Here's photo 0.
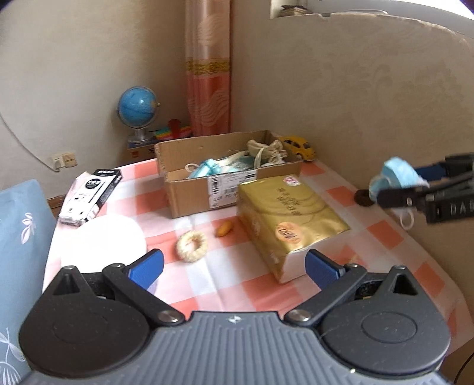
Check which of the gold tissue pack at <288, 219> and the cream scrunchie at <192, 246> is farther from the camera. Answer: The cream scrunchie.
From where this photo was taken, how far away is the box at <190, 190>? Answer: Around 30.2 cm.
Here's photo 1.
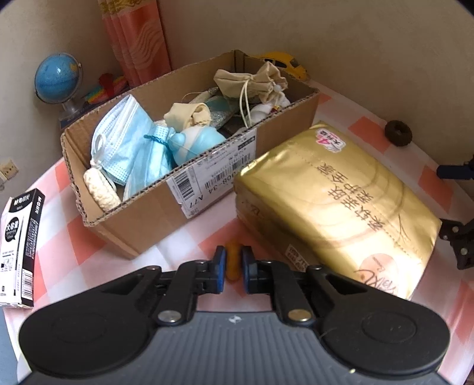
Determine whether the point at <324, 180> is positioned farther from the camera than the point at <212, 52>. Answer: No.
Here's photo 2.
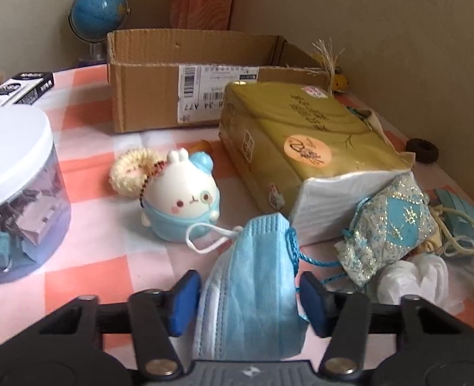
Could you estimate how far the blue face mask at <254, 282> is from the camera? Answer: Around 13.6 cm.
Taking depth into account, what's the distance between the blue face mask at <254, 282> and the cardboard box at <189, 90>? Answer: Around 18.7 cm.
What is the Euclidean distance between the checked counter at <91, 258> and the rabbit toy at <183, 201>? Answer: Around 7.0 cm.
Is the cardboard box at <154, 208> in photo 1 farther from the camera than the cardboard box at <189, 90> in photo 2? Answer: No.
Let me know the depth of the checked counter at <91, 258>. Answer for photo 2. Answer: Around 16.8 cm.
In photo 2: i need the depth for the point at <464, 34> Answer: Around 25.3 cm.
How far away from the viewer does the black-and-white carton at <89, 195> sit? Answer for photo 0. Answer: Around 33.8 cm.
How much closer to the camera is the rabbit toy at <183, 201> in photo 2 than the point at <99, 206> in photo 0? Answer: 17.4 cm.
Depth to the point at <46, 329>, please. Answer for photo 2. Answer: Around 7.0 cm.
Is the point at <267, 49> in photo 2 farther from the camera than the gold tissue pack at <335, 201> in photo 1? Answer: Yes.
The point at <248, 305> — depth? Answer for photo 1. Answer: Around 14.8 cm.
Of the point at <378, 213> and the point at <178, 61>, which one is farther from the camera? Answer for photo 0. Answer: The point at <178, 61>.
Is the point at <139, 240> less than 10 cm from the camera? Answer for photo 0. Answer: No.
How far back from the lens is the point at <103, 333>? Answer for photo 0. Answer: Around 4.6 cm.
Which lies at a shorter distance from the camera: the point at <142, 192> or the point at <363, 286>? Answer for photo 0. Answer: The point at <363, 286>.
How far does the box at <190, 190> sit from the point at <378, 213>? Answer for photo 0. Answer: Around 33.3 cm.
